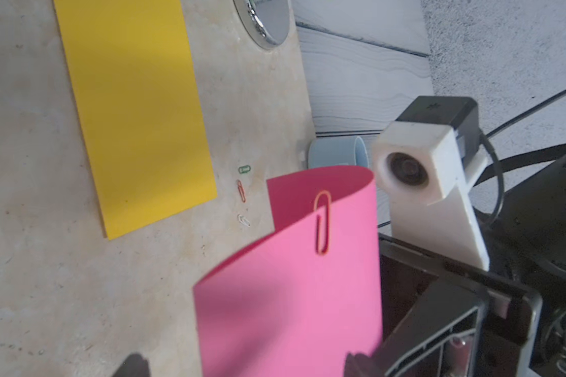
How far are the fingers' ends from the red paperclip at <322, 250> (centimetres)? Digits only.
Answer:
4.0
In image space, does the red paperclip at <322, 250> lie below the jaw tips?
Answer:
no
